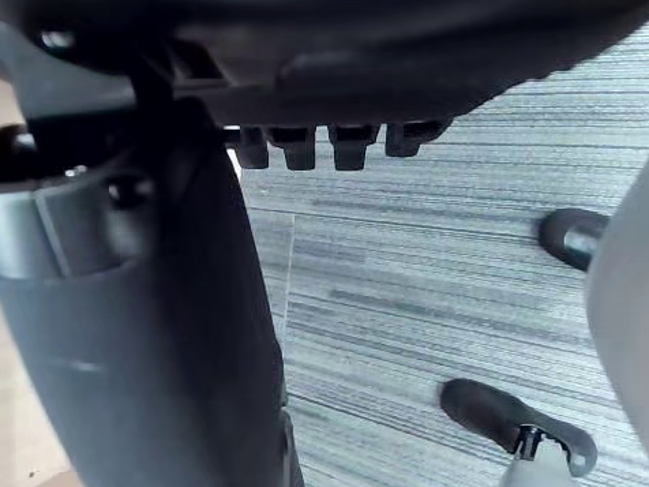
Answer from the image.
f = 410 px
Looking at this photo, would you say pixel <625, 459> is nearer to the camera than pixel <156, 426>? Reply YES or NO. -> NO
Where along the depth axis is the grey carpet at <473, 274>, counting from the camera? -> 22.0in
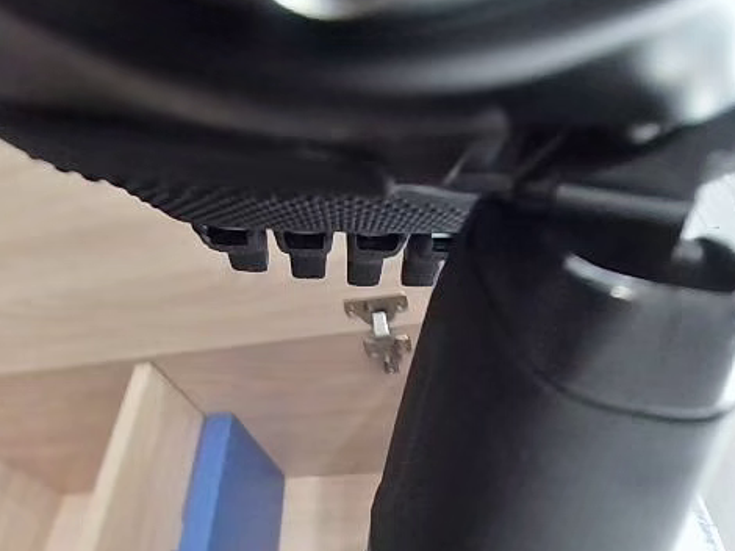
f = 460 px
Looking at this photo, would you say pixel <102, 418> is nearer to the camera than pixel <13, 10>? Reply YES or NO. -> NO
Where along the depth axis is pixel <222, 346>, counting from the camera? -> 17.4in
